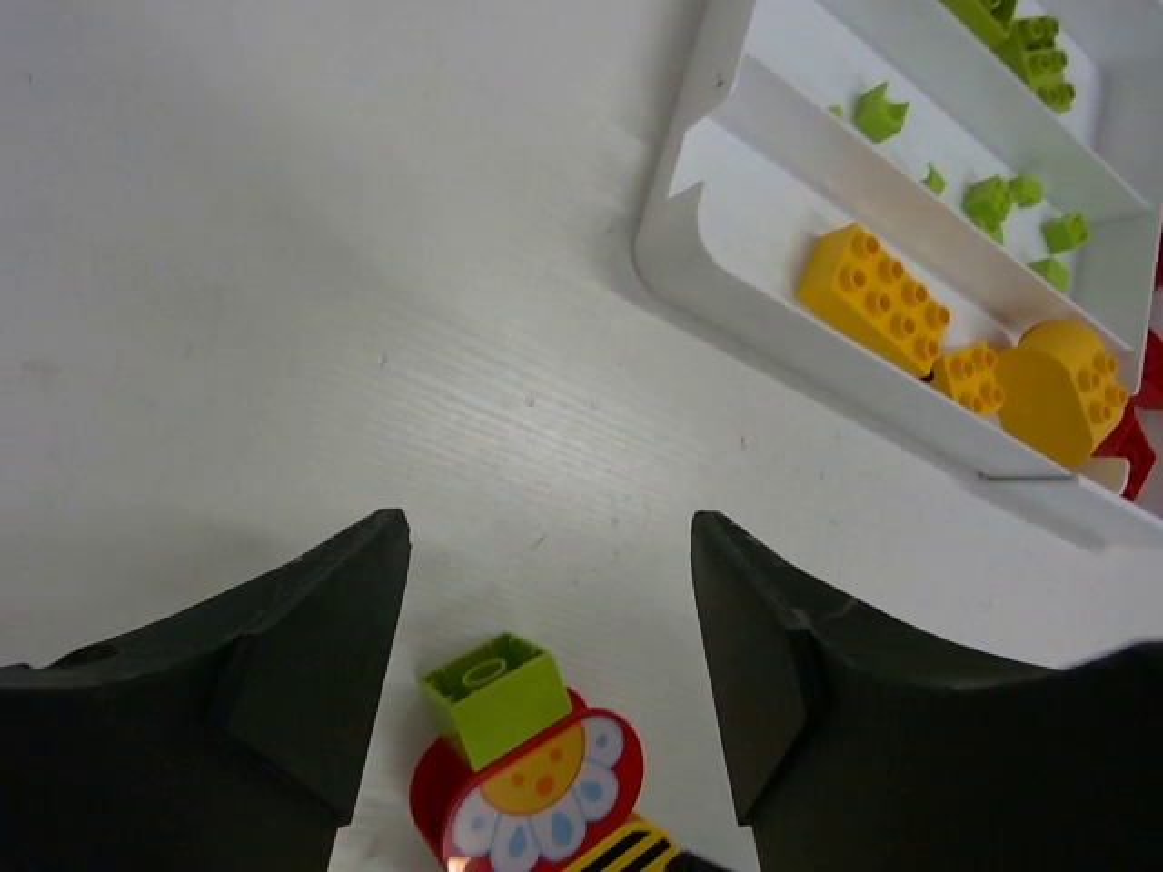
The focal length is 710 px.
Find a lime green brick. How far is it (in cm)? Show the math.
Location: (498, 694)
Edges: (444, 728), (553, 662)
Size in the image = √((553 - 444)² + (728 - 662)²) = 127 px
Actual size ≈ 3.3 cm
Depth = focal length · actual size / size in the image = 710 · 3.3 / 127 = 18.4 cm
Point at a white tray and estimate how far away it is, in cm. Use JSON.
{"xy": [760, 171], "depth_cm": 27.9}
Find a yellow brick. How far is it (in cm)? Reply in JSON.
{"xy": [858, 289], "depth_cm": 26.8}
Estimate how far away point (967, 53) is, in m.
0.305
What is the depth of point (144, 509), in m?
0.178
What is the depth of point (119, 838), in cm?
6.1
